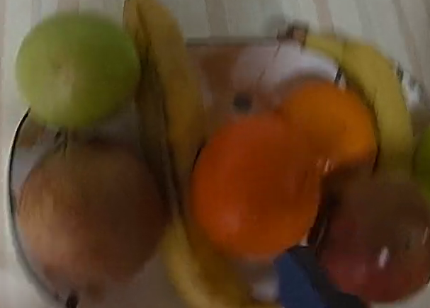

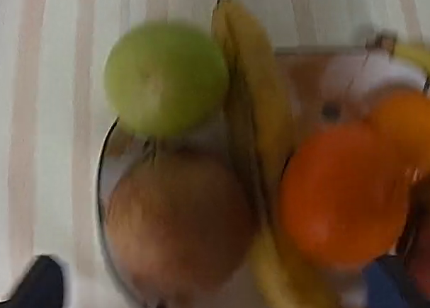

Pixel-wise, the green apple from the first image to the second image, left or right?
right
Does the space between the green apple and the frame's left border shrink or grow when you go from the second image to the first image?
shrink
